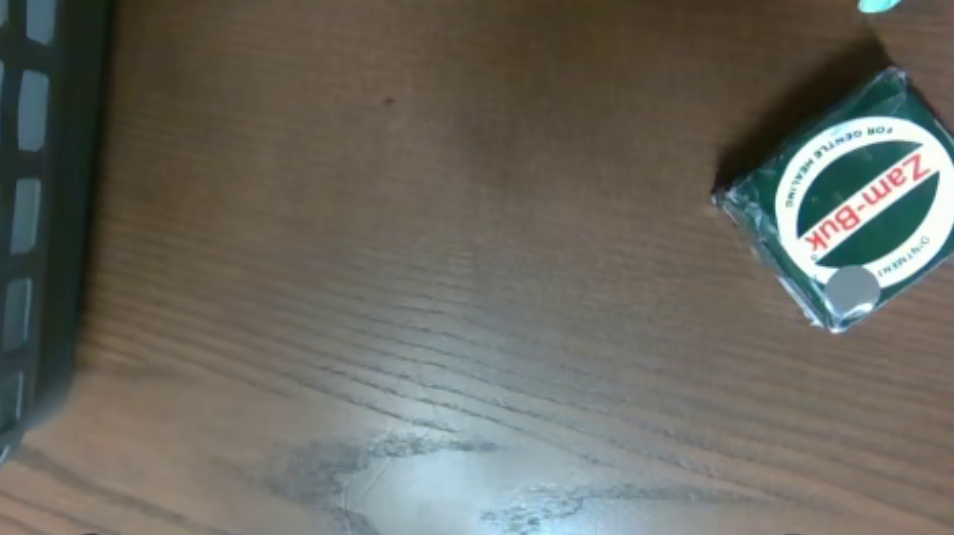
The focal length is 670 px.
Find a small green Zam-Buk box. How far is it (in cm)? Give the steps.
Location: (868, 199)
Endpoints: (807, 129), (915, 279)
Size in the image = sqrt((915 - 807)**2 + (279 - 129)**2) = 185 px
True size ~ 6.1 cm
Depth = focal length * true size / size in the image = 670 * 6.1 / 185 = 22.1 cm
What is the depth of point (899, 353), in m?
0.24
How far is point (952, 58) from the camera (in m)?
0.23
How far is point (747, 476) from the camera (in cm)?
26.1
